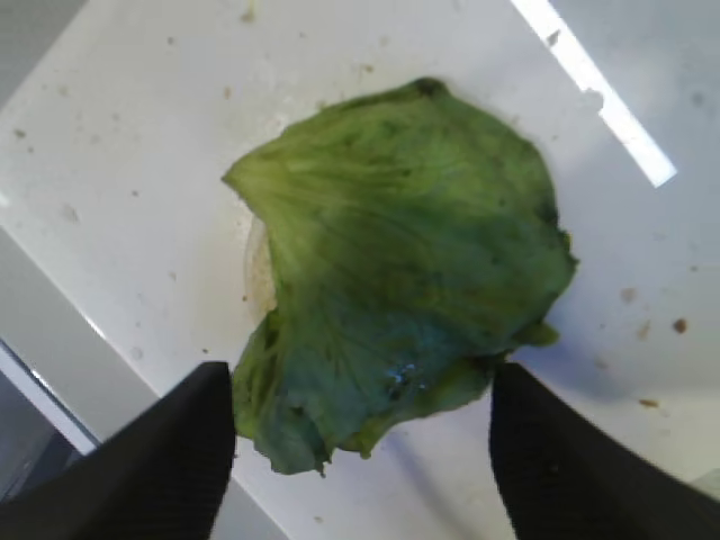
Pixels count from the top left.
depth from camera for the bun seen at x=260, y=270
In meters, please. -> 0.178 meters
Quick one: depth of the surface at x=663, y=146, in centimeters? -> 15.0 centimeters
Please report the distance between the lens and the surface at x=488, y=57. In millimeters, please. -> 150 millimeters
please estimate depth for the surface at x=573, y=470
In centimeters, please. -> 7.8 centimeters
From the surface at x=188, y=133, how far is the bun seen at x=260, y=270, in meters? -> 0.048 meters
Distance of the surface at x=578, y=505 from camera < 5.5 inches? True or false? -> True
